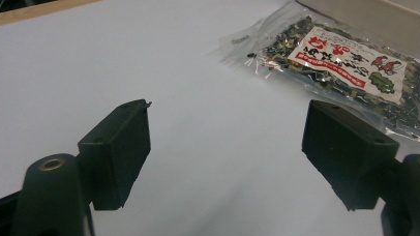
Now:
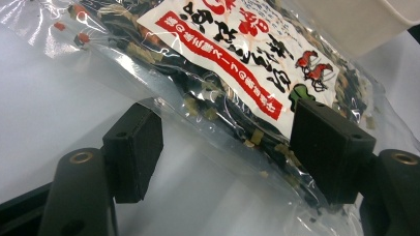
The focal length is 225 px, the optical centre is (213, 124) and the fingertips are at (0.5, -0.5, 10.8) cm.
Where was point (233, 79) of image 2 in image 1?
[336, 72]
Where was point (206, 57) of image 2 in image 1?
[321, 66]
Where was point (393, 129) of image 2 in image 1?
out of view
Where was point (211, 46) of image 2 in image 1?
[321, 61]
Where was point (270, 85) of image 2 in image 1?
[356, 74]
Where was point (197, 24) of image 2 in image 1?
[311, 55]
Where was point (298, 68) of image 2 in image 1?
[373, 65]
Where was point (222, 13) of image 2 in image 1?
[322, 48]
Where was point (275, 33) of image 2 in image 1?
[354, 51]
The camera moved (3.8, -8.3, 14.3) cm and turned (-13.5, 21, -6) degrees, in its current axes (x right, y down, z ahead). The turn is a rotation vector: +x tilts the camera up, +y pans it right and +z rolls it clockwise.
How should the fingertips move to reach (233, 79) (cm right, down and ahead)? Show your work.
Same point in image 1: (336, 72)
Lens distortion: small
Without the rotation = (336, 72) rotated by (13.5, -21, 6) degrees = (255, 31)
Shift in y = 31 − 79 = -48 px
Pixels from centre = 31 − 124 = -93 px
Depth = (focal length × move down − pixels from centre × move ahead) / shift = (225 × (-8.3) − (-93) × 14.3) / (-48) = (-1867.5 − (-1329.9)) / (-48) = -537.6 / (-48) = 11.2 cm
Right of the camera = (x − centre x) × depth / focal length = (233 − 213) × 11.2 / 225 = 1.0 cm
Down from the camera = (y − centre y) × depth / focal length = (79 − 124) × 11.2 / 225 = -2.2 cm
From the fingertips = (right, down, depth) − fingertips = (1.0, -2.2, 11.2) − (0.5, -0.5, 10.8) = (0.5, -1.7, 0.4) cm
Between the fingers? maybe
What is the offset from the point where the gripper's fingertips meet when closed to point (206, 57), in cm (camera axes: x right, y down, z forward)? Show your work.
Same point in image 1: (321, 66)
Lens distortion: small
Without the rotation = (321, 66) rotated by (13.5, -21, 6) degrees = (244, 22)
Shift in x = 244 − 206 = 38 px
Pixels from centre = 244 − 213 = 31 px
Depth = (focal length × move right − pixels from centre × move ahead) / shift = (225 × 3.8 − 31 × 14.3) / 38 = (855 − 443.3) / 38 = 411.7 / 38 = 10.8 cm
Right of the camera = (x − centre x) × depth / focal length = (206 − 213) × 10.8 / 225 = -0.3 cm
Down from the camera = (y − centre y) × depth / focal length = (57 − 124) × 10.8 / 225 = -3.2 cm
From the fingertips = (right, down, depth) − fingertips = (-0.3, -3.2, 10.8) − (0.5, -0.5, 10.8) = (-0.8, -2.7, 0.0) cm
Between the fingers? no
